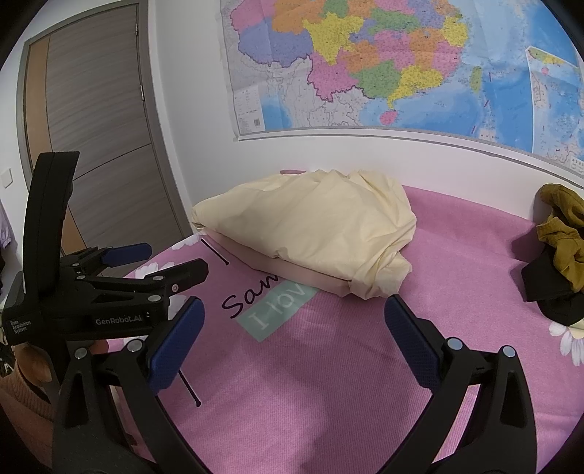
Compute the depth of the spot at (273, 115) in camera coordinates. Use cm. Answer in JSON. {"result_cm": 54.4}
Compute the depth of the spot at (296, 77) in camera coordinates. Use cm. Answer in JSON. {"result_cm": 43.9}
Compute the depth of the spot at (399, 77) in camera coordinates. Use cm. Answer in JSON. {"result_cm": 30.2}
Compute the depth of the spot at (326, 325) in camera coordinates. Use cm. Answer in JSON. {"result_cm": 22.3}
